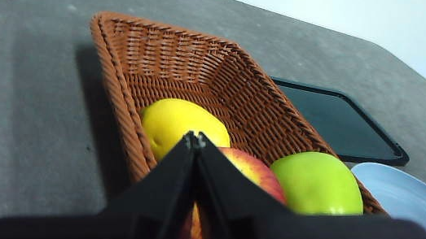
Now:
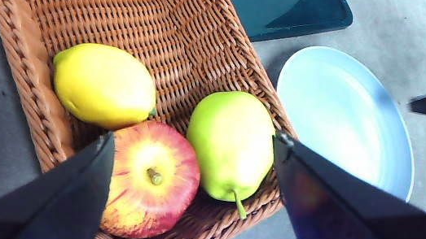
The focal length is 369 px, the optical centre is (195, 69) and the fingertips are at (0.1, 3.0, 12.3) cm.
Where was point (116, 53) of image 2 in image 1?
[197, 108]
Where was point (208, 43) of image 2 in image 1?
[271, 134]
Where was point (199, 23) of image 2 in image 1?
[261, 119]
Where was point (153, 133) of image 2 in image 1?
[236, 153]
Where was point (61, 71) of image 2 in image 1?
[149, 114]
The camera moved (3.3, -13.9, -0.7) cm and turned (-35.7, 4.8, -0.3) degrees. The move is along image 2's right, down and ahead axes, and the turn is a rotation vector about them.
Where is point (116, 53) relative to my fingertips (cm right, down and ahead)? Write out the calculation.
Match in image 1: (197, 108)
Lens distortion: small
With the camera's turn undone = (197, 108) rotated by (35.7, -4.8, 0.3) degrees = (163, -142)
Parallax in y = -142 - 53 = -195 px
Pixels from centre = -142 - 69 = -211 px
Depth = (focal length * move down - pixels from centre * move ahead) / parallax = (369 * (-13.9) - (-211) * (-0.7)) / (-195) = (-5129.1 - 147.7) / (-195) = -5276.8 / (-195) = 27.1 cm
Right of the camera = (x - centre x) * depth / focal length = (116 - 195) * 27.1 / 369 = -5.8 cm
Down from the camera = (y - centre y) * depth / focal length = (53 - 69) * 27.1 / 369 = -1.2 cm
From the fingertips = (right, down, depth) - fingertips = (-5.8, -1.2, 27.1) - (0.1, 3.0, 12.3) = (-5.9, -4.2, 14.8) cm
Between the fingers? no
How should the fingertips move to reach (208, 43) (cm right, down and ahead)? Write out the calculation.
Match in image 1: (271, 134)
Lens distortion: small
With the camera's turn undone = (271, 134) rotated by (35.7, -4.8, 0.3) degrees = (244, -108)
Parallax in y = -108 - 43 = -151 px
Pixels from centre = -108 - 69 = -177 px
Depth = (focal length * move down - pixels from centre * move ahead) / parallax = (369 * (-13.9) - (-177) * (-0.7)) / (-151) = (-5129.1 - 123.9) / (-151) = -5253 / (-151) = 34.8 cm
Right of the camera = (x - centre x) * depth / focal length = (208 - 195) * 34.8 / 369 = 1.2 cm
Down from the camera = (y - centre y) * depth / focal length = (43 - 69) * 34.8 / 369 = -2.5 cm
From the fingertips = (right, down, depth) - fingertips = (1.2, -2.5, 34.8) - (0.1, 3.0, 12.3) = (1.1, -5.5, 22.5) cm
Between the fingers? no
